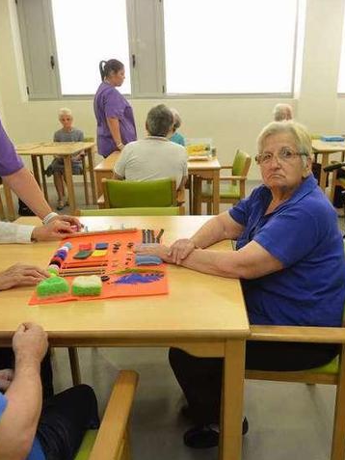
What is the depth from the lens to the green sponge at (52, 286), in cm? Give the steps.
Edges: (35, 290), (69, 283)
Real span across the line of sight ≈ 9.8 cm
Span in the image = √((69 − 35)² + (290 − 283)²) = 35 px
Focal length ≈ 430 px
Depth = focal length × real span / span in the image = 430 × 9.8 / 35 = 120.4 cm
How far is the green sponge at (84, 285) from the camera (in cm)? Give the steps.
Edges: (71, 285), (102, 285)
Real span across the line of sight ≈ 8.9 cm
Span in the image = 102 − 71 = 31 px
Depth = focal length × real span / span in the image = 430 × 8.9 / 31 = 123.5 cm
